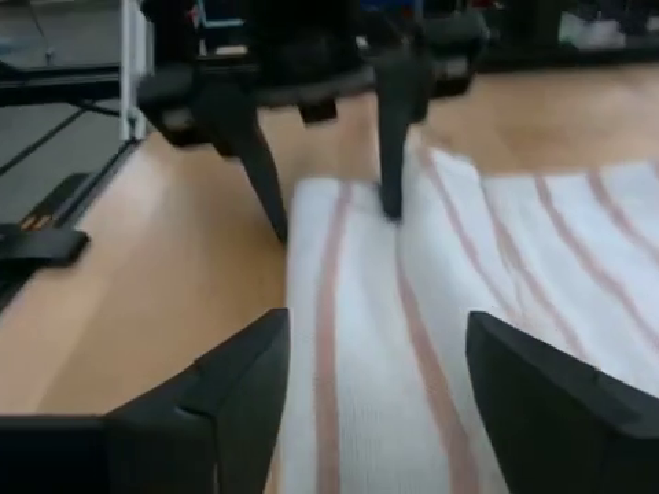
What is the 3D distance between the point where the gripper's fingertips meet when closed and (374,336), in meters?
0.070

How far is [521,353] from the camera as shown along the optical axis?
0.260ft

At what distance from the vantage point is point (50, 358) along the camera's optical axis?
0.182 m

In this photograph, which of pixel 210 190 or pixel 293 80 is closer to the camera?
pixel 293 80

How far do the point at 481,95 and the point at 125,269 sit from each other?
1.025 feet

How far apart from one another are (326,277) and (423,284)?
0.043 meters

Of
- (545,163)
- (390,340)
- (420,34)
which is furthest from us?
(545,163)

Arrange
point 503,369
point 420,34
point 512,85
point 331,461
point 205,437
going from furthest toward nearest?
point 512,85
point 420,34
point 331,461
point 503,369
point 205,437

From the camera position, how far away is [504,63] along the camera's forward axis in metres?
0.421

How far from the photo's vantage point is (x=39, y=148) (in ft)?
8.291

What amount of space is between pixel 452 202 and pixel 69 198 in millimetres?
243

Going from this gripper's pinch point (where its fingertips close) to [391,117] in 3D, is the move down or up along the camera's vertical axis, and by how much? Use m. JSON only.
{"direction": "up", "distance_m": 0.086}

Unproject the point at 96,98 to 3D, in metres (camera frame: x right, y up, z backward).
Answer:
(-0.234, 0.150, -0.452)

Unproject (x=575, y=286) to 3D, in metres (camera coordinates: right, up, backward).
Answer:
(0.107, -0.017, -0.190)

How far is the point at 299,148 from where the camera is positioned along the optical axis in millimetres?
324

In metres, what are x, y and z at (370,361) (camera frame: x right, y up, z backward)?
(0.015, -0.043, -0.168)

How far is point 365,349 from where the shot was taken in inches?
6.79

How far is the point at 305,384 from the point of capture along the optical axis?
16.2cm

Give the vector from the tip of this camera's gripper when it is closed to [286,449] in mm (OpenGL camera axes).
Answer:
(-27, -46, -35)

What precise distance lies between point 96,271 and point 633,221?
0.276 meters

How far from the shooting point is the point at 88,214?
0.902ft

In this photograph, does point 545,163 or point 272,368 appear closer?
point 272,368

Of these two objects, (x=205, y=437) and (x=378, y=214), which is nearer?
(x=205, y=437)

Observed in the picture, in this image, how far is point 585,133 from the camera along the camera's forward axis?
0.308 meters

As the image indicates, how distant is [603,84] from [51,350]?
0.444 metres

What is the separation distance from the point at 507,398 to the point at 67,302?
0.659 feet

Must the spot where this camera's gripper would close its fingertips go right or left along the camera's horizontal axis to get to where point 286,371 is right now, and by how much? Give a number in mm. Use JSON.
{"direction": "left", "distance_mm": 22}
